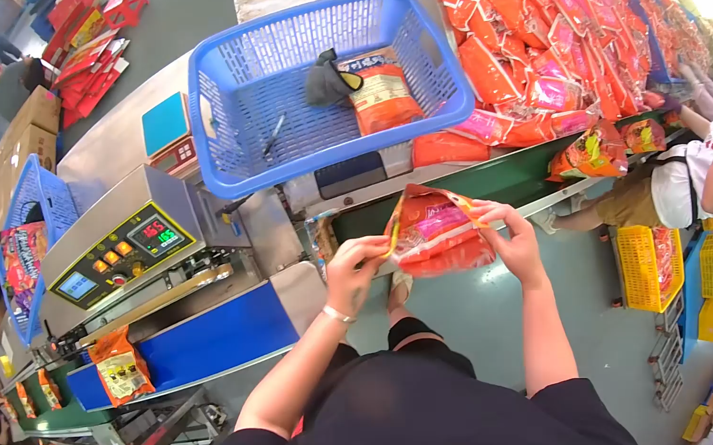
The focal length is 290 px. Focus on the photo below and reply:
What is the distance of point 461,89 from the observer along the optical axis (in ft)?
1.748

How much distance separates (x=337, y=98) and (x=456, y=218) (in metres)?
0.430

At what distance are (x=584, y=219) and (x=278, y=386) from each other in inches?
63.26

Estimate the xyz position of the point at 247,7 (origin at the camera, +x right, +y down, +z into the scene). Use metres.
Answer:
(-0.393, -0.742, 0.760)

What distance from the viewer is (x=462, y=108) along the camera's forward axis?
527mm

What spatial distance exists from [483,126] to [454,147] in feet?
0.304

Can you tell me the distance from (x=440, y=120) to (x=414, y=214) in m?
0.207

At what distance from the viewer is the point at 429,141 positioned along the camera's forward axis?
70.9cm

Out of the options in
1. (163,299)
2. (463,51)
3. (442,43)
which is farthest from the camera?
(463,51)

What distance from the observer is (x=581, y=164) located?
0.563m

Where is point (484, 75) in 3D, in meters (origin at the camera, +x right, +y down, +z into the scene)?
(0.317, -0.369, 0.615)

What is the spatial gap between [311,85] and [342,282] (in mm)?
535

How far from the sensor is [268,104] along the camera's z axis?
0.722 metres

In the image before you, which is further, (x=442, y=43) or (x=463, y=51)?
(x=463, y=51)

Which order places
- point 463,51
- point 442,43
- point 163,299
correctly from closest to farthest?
point 163,299, point 442,43, point 463,51

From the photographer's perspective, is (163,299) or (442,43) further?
(442,43)

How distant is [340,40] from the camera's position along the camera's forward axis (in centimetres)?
68.9

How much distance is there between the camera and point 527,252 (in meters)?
0.353

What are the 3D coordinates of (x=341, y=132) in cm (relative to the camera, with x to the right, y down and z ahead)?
(-4.0, -22.7, 71.8)

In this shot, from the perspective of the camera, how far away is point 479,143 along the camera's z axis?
2.222 ft

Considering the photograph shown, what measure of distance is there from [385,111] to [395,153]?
4.66 inches

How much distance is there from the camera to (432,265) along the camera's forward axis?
18.73 inches
